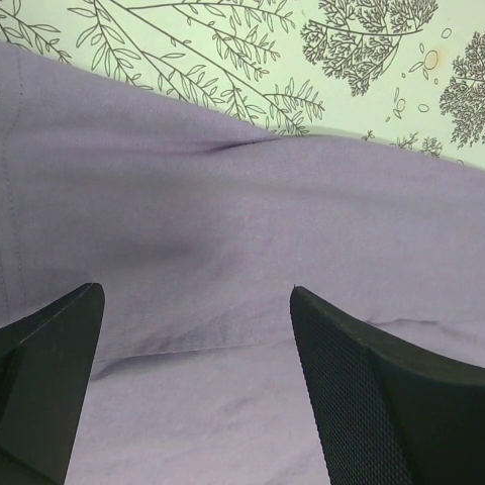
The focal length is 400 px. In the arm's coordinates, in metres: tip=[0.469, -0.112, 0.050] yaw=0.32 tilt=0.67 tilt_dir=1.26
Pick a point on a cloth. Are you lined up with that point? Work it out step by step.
Cloth: pixel (39, 177)
Going straight down, the gripper lands at: (164, 265)
Error right in the picture ≈ -0.047 m
Error up in the picture ≈ 0.042 m
Picture right, in the arm's axes = (cos(yaw), sin(yaw)) = (cos(0.32), sin(0.32)) = (0.949, 0.315)
Picture up, in the arm's axes = (-sin(yaw), cos(yaw)) = (-0.315, 0.949)
Move = error right · picture right + error up · picture up = -0.047 · (0.949, 0.315) + 0.042 · (-0.315, 0.949) = (-0.058, 0.025) m
Target = tip + move = (0.469, -0.112) + (-0.058, 0.025) = (0.411, -0.087) m
Distance to move = √((-0.058)² + 0.025²) = 0.063 m
Lined up (within 0.02 m)? 0.063 ≥ 0.02, so no
